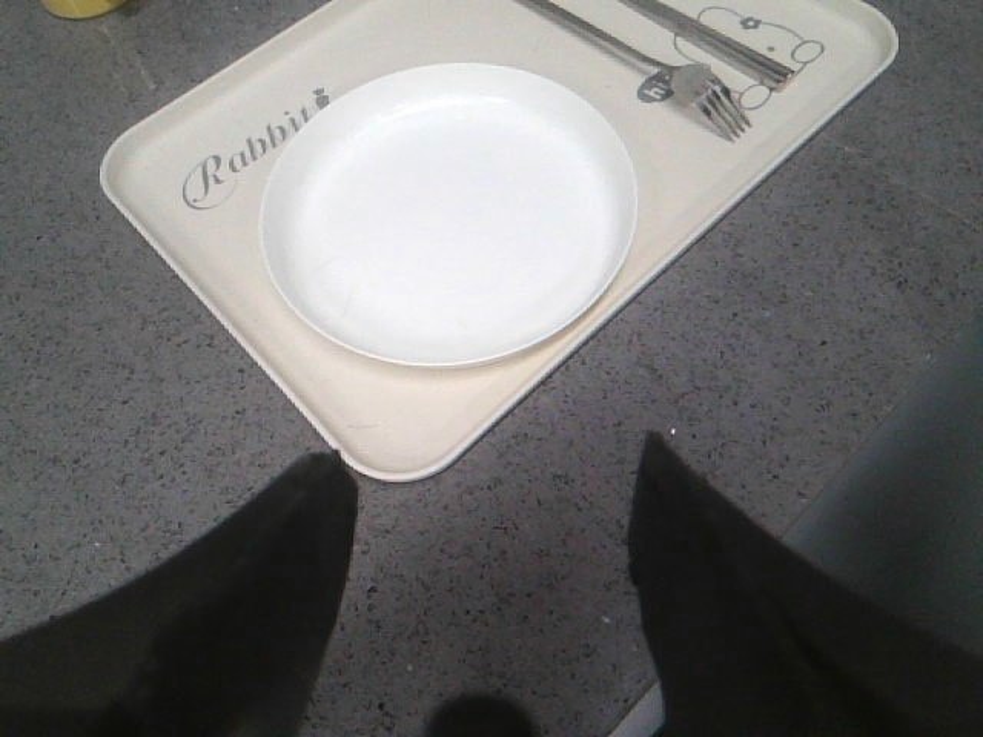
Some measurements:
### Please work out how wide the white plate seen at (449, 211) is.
183 millimetres

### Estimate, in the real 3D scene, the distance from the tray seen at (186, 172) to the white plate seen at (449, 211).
150 millimetres

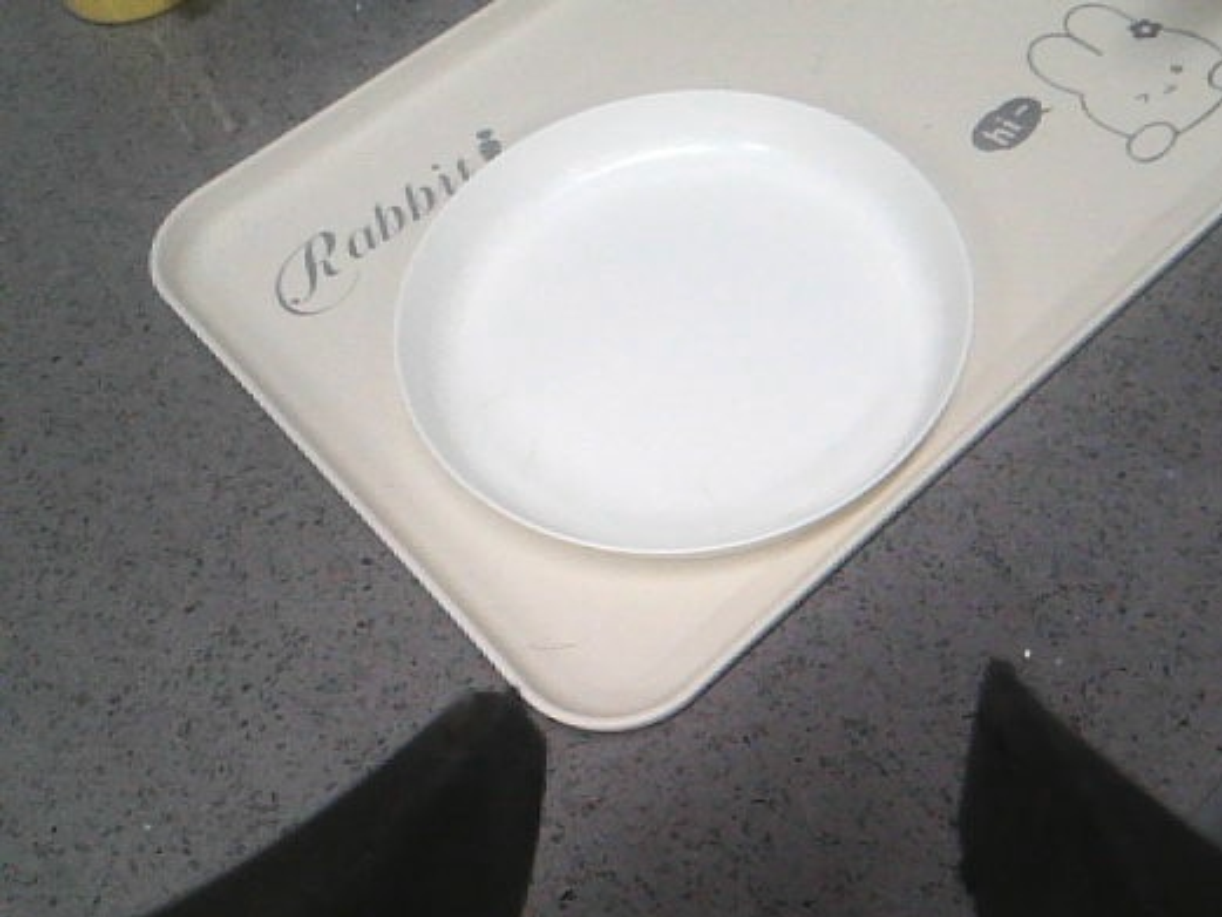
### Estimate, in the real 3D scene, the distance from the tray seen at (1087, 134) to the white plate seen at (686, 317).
162 millimetres

